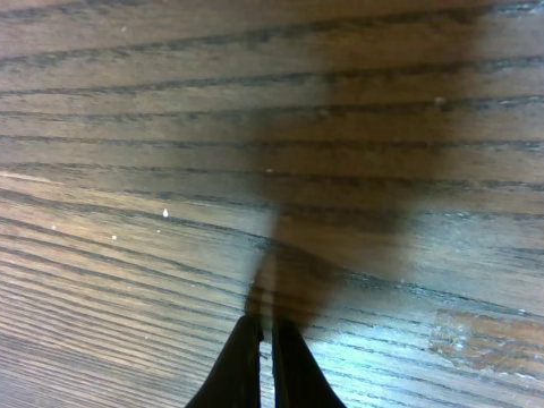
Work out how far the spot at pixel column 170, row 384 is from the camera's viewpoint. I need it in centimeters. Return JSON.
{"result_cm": 12.6}

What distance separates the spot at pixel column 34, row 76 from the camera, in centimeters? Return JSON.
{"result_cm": 7.6}

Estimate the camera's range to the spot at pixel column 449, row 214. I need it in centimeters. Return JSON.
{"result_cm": 6.7}

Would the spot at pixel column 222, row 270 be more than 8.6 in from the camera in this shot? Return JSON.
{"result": false}

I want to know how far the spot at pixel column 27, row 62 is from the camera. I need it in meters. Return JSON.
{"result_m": 0.075}

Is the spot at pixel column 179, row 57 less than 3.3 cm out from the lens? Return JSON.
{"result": false}

